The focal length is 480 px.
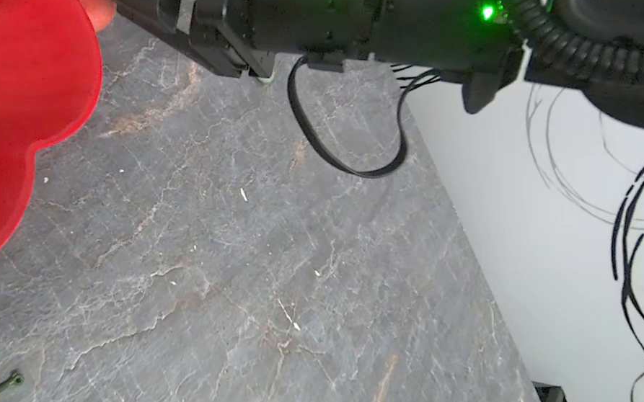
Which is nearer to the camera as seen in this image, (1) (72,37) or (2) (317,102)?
(1) (72,37)

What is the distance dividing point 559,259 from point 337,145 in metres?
0.327

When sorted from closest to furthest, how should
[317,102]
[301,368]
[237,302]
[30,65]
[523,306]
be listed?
[30,65] < [237,302] < [301,368] < [317,102] < [523,306]

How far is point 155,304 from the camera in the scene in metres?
0.248

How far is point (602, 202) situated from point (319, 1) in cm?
50.2

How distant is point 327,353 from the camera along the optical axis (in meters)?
0.355

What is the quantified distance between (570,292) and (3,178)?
2.075 feet

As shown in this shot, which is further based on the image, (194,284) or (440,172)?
(440,172)

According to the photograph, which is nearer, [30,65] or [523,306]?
[30,65]

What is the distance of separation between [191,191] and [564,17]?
0.198 metres

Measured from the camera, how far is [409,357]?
440 millimetres

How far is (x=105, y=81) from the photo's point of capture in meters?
0.262

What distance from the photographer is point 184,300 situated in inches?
10.45

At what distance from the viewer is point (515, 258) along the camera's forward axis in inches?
26.33

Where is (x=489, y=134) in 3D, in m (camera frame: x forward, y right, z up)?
(0.652, 0.184, 0.076)

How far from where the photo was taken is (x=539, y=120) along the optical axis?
2.055 ft

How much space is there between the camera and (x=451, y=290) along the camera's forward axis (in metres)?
0.546

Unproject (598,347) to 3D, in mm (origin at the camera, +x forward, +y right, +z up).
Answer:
(654, 286, -148)

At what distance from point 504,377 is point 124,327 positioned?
451 millimetres

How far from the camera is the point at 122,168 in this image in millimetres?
256

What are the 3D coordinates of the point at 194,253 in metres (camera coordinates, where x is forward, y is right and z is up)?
(0.281, -0.076, -0.029)

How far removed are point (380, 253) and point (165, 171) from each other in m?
0.231

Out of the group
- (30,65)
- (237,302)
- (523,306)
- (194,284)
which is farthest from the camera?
(523,306)
